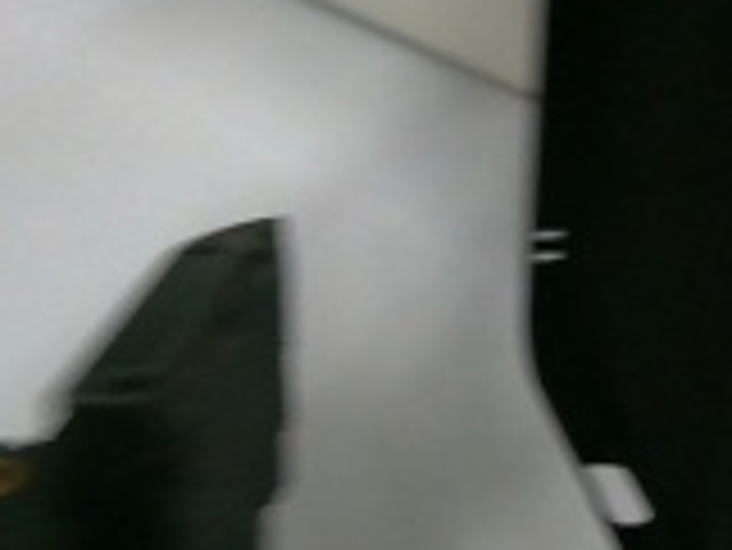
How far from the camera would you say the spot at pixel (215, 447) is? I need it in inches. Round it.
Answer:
3 in
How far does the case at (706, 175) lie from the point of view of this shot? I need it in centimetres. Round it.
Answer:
9 cm
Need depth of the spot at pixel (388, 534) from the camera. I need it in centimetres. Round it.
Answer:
22 cm
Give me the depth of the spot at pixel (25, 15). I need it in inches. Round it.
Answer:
14 in
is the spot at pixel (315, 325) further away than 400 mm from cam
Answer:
No
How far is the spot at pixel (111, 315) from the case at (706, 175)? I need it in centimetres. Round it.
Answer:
20 cm
